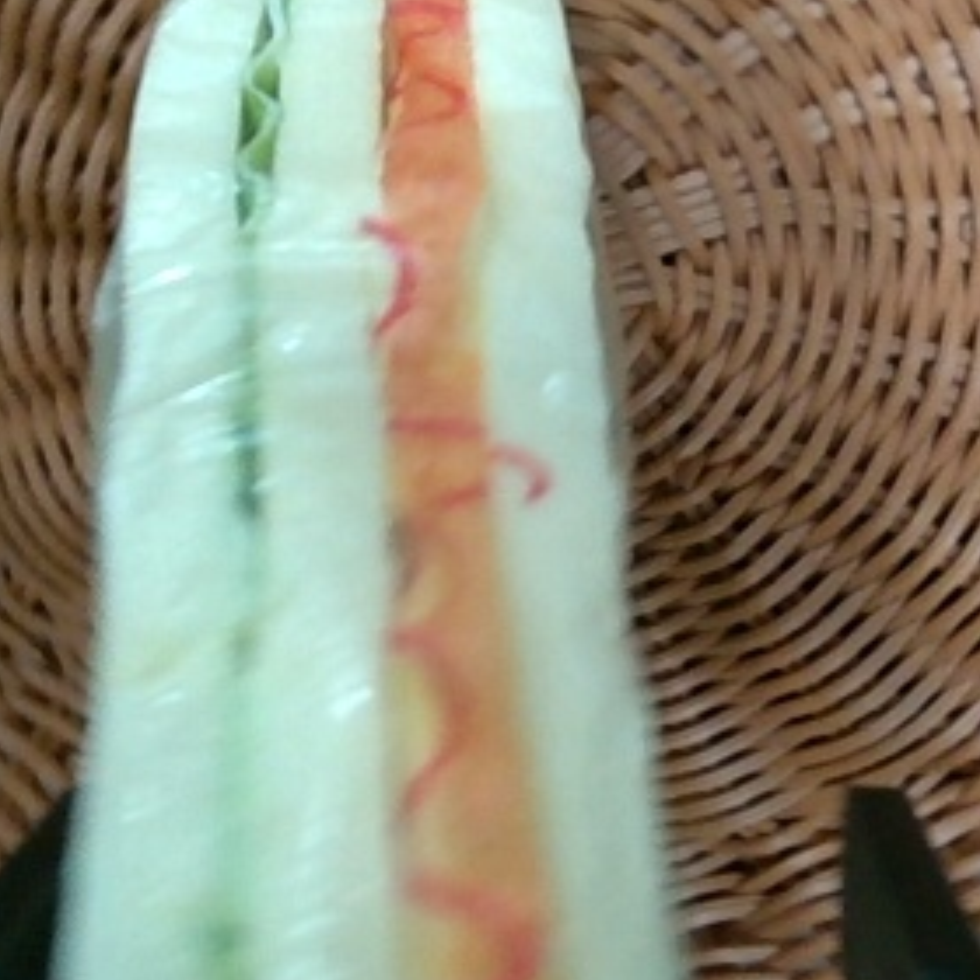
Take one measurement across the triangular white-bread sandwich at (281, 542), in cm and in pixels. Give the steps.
Real span ≈ 5.1 cm
Edges: (96, 542), (624, 542)
Apparent span = 624 − 96 = 528 px
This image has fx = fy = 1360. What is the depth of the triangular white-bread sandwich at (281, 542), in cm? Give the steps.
Depth = focal length × real span ÷ apparent span = 1360 × 5.1 ÷ 528 = 13.1 cm
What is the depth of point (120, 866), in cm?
11.8
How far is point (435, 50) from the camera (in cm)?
14.7
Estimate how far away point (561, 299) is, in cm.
13.7
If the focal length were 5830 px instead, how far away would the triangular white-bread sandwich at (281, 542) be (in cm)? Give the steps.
Depth = focal length × real span ÷ apparent span = 5830 × 5.1 ÷ 528 = 56.3 cm
